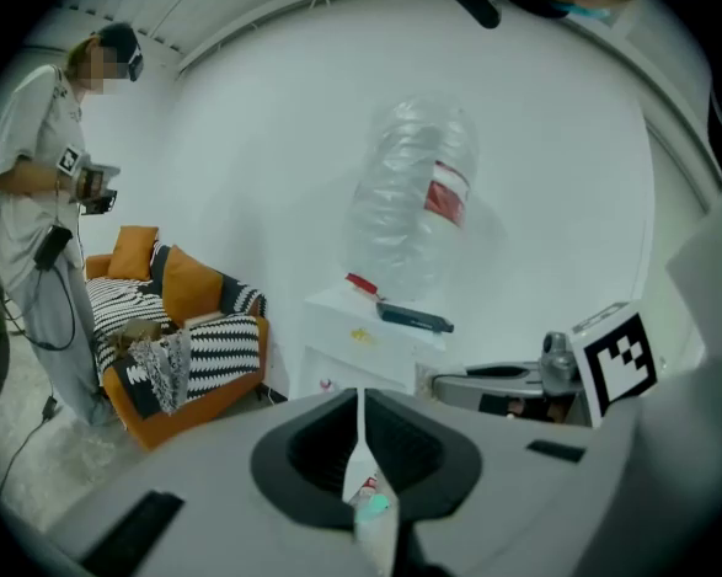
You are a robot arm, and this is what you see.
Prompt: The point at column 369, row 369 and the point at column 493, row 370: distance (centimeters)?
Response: 23.2 centimetres

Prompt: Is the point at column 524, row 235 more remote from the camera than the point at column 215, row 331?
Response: No

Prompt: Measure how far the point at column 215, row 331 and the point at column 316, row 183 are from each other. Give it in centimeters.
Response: 67.1 centimetres

